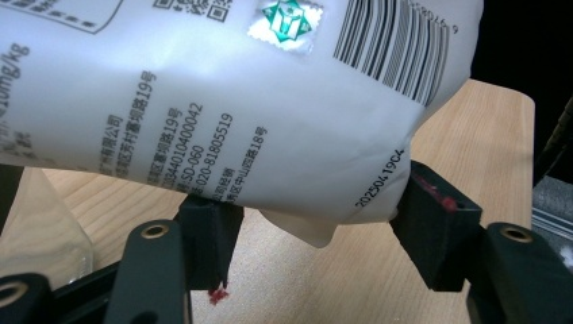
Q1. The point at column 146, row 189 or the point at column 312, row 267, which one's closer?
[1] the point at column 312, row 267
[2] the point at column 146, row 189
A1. [1] the point at column 312, row 267

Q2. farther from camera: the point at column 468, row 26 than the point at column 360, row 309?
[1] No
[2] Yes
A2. [1] No

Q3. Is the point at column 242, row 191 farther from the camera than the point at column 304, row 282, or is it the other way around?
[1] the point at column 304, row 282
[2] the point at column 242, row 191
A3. [1] the point at column 304, row 282

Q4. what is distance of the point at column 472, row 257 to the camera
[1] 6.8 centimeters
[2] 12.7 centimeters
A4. [1] 6.8 centimeters

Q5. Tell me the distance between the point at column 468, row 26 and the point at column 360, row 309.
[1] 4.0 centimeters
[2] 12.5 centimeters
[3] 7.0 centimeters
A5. [2] 12.5 centimeters

